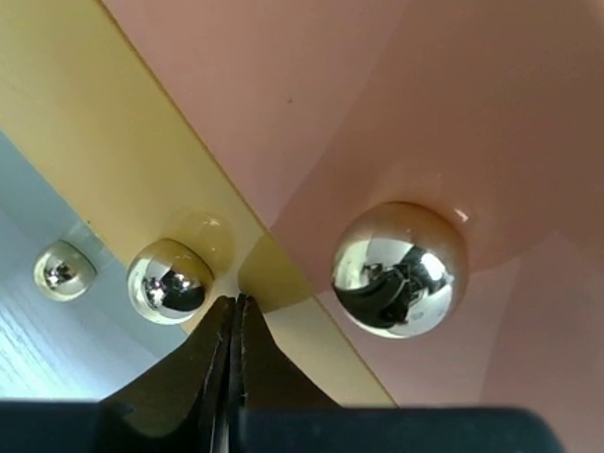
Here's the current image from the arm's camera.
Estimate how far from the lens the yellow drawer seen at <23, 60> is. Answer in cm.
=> 12.6
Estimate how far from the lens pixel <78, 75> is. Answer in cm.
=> 12.0
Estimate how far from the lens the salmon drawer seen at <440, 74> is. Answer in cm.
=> 8.3
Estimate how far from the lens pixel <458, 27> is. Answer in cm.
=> 7.8
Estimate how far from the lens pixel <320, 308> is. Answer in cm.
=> 13.2
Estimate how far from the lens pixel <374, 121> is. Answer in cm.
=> 9.3
